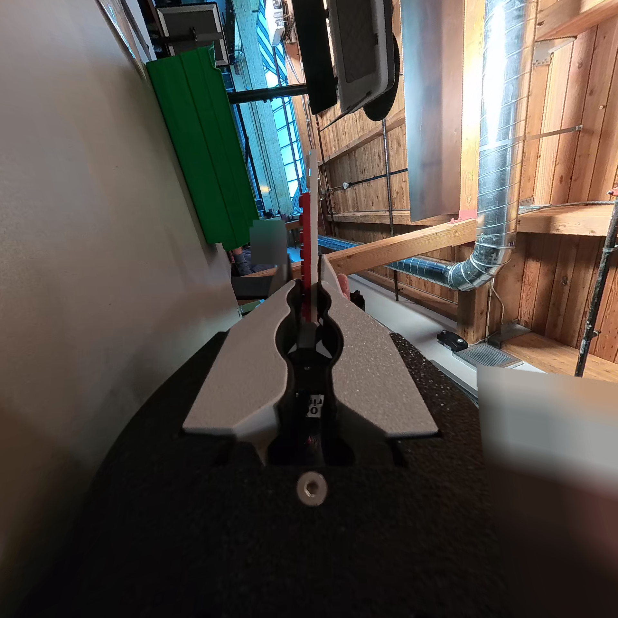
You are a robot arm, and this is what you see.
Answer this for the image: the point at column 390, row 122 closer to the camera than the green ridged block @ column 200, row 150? no
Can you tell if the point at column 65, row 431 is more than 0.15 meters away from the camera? no
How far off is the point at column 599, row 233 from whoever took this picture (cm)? 168.7
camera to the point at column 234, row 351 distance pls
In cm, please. 8.7
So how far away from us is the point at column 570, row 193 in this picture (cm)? 207.7
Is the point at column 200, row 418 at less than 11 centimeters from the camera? yes
